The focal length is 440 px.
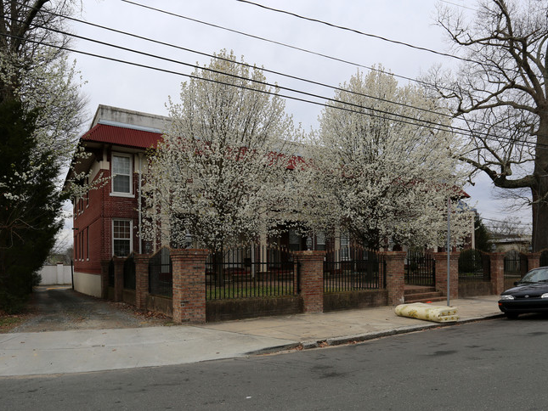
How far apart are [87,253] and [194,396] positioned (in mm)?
23266

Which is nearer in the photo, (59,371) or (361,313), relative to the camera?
(59,371)

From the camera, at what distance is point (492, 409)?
15.5 feet

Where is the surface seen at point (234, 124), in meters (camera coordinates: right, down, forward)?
(-1.43, -2.91, 15.88)

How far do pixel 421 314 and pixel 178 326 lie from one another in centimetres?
665

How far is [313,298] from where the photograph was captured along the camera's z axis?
519 inches

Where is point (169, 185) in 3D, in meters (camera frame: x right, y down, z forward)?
(-3.77, -0.72, 15.95)

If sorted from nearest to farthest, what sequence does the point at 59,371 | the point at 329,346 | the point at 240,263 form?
the point at 59,371, the point at 329,346, the point at 240,263

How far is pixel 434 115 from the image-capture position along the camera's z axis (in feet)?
62.1

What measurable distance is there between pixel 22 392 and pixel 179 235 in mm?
10430

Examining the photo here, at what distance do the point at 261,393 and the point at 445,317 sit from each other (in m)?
8.06

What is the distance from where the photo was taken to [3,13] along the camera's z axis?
1414 cm

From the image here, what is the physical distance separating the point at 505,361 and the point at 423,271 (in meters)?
12.1

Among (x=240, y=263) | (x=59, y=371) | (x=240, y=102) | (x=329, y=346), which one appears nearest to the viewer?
(x=59, y=371)

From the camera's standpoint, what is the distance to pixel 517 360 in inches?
277

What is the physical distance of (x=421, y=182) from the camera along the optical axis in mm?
17963

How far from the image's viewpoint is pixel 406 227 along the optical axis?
56.1 ft

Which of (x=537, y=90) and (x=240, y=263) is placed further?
(x=537, y=90)

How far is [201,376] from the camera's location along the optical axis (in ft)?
22.0

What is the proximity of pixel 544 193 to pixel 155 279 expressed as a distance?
21.1m

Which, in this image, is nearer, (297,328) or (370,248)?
(297,328)

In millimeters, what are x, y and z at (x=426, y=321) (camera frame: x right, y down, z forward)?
(4262, 3232, 12316)

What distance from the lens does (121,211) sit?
21.5 m
